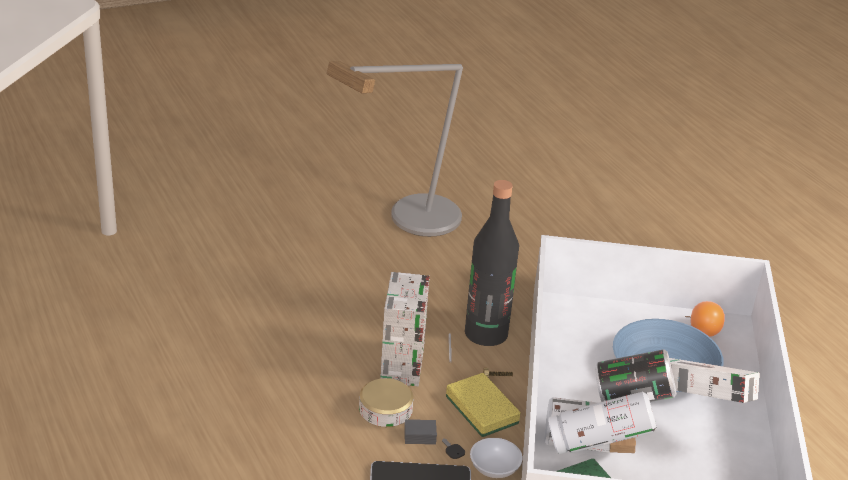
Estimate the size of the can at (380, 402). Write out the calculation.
Physical size ≈ 8.3 cm
Endpoints: (359, 402), (412, 402)
Apparent size = 412 - 359 = 53 px
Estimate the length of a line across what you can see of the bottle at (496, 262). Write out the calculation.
Physical size ≈ 7.2 cm
Endpoints: (472, 260), (516, 265)
Apparent size = √((516 - 472)² + (265 - 260)²) = 44 px
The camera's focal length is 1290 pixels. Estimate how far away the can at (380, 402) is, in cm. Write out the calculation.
Depth = focal length · physical size / apparent size = 1290 · 8.3 / 53 = 202.0 cm
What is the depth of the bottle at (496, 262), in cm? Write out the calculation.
Depth = focal length · physical size / apparent size = 1290 · 7.2 / 44 = 211.1 cm
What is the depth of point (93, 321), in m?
2.195
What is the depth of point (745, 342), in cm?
225.5
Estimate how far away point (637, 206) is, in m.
2.611
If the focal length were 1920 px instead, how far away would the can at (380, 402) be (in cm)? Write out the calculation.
Depth = focal length · physical size / apparent size = 1920 · 8.3 / 53 = 300.7 cm
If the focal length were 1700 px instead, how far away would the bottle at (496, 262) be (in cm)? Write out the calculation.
Depth = focal length · physical size / apparent size = 1700 · 7.2 / 44 = 278.2 cm
